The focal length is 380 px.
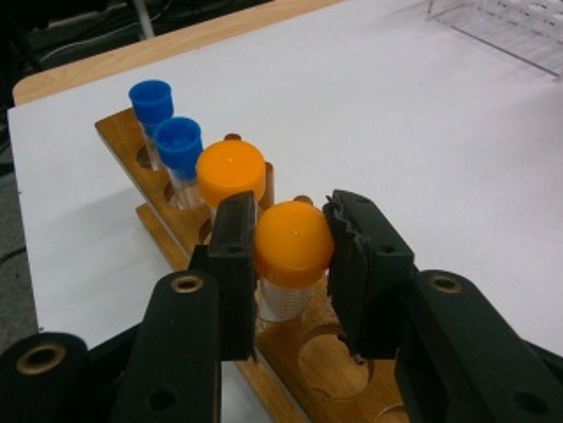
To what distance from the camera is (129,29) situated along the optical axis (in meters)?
1.76

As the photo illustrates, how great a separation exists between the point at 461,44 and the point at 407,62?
0.07 m

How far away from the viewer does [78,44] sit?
168.3 cm

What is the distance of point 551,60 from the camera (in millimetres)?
360

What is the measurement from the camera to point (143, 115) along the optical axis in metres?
0.15

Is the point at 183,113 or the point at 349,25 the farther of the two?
the point at 349,25

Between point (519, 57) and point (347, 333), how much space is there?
39.3cm

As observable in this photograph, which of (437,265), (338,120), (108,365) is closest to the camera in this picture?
(108,365)

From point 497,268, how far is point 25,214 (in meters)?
0.32

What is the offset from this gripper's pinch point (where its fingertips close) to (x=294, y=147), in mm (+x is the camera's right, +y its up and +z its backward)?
(8, 59, -193)

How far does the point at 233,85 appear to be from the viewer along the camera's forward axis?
14.33 inches

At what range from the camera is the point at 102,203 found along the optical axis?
274 millimetres

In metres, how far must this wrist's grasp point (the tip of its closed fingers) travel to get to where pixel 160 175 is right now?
0.08

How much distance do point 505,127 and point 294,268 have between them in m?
0.30

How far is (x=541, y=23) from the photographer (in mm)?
356

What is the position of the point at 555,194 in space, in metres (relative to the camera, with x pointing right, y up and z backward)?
(0.184, 0.011, -0.269)

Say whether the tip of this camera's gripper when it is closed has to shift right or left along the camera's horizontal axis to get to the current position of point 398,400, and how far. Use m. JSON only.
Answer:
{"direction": "right", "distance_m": 0.031}

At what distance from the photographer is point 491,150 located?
29.8cm

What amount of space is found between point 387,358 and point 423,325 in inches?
0.72

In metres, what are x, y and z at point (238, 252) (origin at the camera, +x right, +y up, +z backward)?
(-0.009, -0.008, -0.075)

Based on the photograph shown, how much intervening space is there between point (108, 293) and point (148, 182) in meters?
0.10

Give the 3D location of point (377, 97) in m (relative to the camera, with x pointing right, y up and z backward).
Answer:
(0.084, 0.101, -0.344)

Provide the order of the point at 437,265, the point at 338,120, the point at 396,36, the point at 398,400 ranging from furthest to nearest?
1. the point at 396,36
2. the point at 338,120
3. the point at 437,265
4. the point at 398,400

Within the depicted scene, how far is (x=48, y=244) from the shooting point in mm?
252

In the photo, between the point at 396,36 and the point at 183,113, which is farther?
the point at 396,36

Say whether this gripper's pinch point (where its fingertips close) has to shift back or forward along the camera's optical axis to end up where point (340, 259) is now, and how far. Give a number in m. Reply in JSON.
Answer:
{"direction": "back", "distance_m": 0.027}

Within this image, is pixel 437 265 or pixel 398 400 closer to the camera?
pixel 398 400
